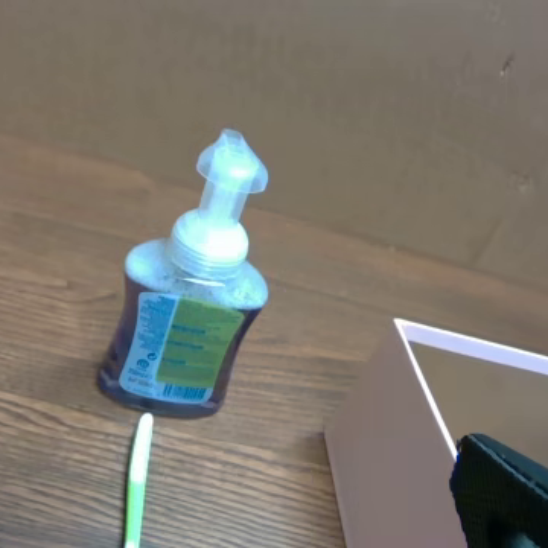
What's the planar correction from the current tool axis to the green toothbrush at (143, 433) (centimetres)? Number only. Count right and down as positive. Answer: [-4.1, 13.4]
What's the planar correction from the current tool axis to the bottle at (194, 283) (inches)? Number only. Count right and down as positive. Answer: [-0.4, 1.7]
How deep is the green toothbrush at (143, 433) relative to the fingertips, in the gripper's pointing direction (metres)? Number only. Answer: 0.144
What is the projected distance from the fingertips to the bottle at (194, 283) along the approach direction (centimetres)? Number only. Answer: 15.8
